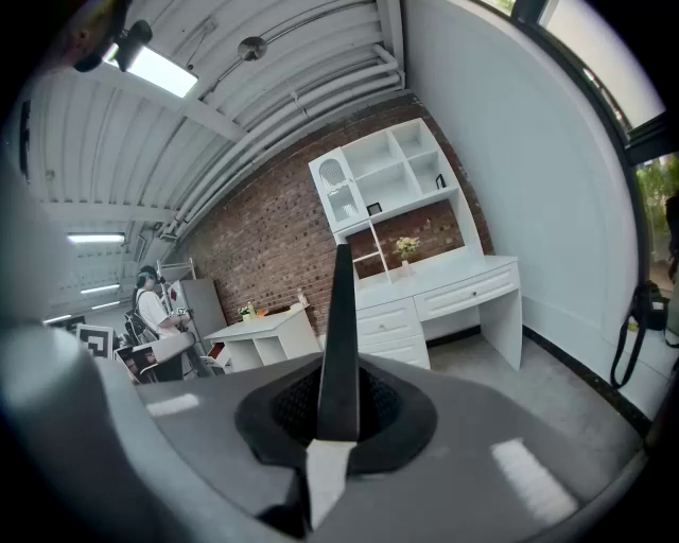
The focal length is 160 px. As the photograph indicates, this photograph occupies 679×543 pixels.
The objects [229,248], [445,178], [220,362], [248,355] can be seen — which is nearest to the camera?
[445,178]

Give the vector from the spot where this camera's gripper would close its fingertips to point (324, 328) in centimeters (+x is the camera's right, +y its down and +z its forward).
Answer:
(-15.3, 55.9, 151.8)

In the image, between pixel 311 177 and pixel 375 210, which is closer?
pixel 375 210

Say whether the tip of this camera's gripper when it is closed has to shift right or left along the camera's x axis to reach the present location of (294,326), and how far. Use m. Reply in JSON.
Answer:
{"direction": "left", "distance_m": 0.376}

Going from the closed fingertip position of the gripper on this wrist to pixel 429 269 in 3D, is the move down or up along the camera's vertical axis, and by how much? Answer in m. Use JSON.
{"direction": "up", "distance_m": 0.055}

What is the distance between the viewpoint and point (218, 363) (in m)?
1.219

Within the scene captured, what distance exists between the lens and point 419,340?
2.450 ft

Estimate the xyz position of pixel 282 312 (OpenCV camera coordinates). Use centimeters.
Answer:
(-58.6, 43.7, 157.8)

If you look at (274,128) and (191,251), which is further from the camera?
(191,251)

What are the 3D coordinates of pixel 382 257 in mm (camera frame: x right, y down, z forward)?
(302, -91, 1096)

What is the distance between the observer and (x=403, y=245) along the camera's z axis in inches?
45.19

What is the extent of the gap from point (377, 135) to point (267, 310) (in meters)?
2.081

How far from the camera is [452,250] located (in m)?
1.150

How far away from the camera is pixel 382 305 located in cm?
78.8

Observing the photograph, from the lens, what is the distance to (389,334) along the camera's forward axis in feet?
2.590

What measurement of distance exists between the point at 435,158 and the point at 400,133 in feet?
1.135

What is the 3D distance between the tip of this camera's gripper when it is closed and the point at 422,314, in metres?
0.777

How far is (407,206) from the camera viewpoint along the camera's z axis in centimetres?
105.7

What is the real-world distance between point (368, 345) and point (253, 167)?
90.77 inches

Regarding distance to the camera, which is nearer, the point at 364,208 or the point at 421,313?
the point at 421,313

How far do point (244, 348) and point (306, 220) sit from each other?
58.58 inches

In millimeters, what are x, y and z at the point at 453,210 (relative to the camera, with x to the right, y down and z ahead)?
(929, -487, 1097)

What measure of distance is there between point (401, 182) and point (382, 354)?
1.305 m

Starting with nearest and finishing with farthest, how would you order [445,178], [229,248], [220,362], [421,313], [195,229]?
[421,313] < [445,178] < [220,362] < [229,248] < [195,229]

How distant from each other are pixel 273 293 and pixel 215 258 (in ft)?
3.892

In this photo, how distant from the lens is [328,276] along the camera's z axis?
5.115 ft

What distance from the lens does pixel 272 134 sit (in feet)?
4.162
